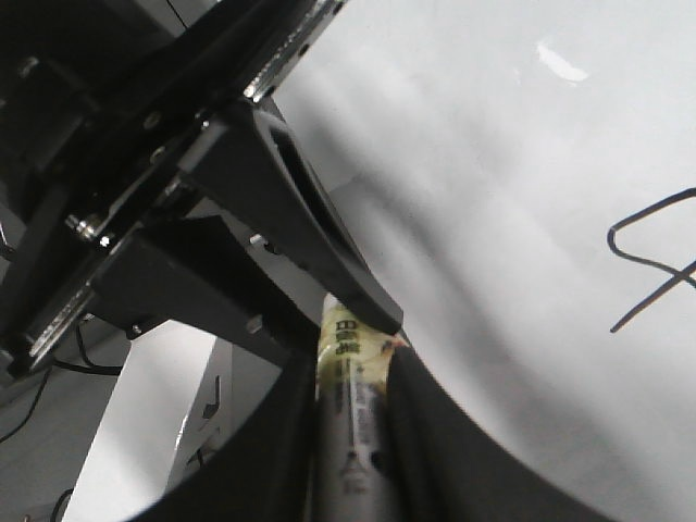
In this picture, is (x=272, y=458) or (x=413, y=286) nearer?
(x=272, y=458)

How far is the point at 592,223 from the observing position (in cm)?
22.9

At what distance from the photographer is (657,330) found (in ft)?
0.683

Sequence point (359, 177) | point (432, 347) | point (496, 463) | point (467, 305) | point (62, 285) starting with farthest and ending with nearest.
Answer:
point (359, 177), point (432, 347), point (467, 305), point (62, 285), point (496, 463)

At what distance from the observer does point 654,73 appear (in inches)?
8.18

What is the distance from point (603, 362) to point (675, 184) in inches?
3.07

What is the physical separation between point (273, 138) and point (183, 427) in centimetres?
44.3

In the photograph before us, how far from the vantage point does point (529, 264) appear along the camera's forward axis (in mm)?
256

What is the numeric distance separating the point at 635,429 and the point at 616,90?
0.137 metres

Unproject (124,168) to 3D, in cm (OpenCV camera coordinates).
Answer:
(-5.8, -2.1, 13.7)

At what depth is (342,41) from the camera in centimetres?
38.5

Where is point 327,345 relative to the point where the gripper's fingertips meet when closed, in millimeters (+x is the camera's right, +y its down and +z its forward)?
(-7, -9, 13)

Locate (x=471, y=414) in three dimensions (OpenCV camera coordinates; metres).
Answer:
(0.064, 0.089, 0.288)

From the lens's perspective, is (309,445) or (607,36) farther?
(607,36)

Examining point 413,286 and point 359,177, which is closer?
point 413,286

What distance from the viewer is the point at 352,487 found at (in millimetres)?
85

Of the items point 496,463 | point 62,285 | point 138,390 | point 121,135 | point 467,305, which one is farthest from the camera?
point 138,390

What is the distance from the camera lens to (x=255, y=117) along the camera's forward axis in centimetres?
13.7

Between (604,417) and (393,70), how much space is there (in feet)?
0.754

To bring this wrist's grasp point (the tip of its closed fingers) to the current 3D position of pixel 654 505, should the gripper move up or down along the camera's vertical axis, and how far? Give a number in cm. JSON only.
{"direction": "down", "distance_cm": 6.8}

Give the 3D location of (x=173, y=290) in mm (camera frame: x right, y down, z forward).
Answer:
(-48, 11, 142)

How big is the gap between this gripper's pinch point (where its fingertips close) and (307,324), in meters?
0.040

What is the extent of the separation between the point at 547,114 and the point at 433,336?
0.447ft

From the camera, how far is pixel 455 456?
0.076m

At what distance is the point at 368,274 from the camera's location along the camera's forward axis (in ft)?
0.498

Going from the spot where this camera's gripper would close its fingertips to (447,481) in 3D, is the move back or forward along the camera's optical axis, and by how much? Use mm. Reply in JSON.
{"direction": "back", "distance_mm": 44}

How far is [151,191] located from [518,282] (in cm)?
18.3
